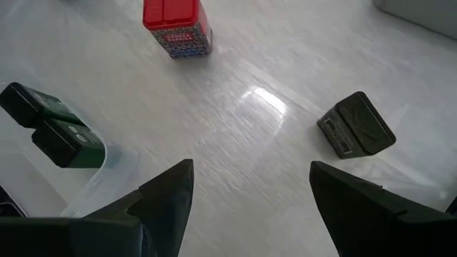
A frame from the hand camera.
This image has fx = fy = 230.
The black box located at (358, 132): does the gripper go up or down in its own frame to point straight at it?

Down

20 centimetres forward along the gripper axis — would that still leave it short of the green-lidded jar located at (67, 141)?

No

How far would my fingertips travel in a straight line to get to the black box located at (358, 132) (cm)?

About 15 centimetres

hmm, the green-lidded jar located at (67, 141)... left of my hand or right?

Left

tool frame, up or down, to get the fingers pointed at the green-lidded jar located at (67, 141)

Down

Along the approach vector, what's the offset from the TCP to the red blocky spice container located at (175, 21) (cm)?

About 19 centimetres

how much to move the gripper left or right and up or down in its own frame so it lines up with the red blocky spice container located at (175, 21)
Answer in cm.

Left 7 centimetres, then up 8 centimetres

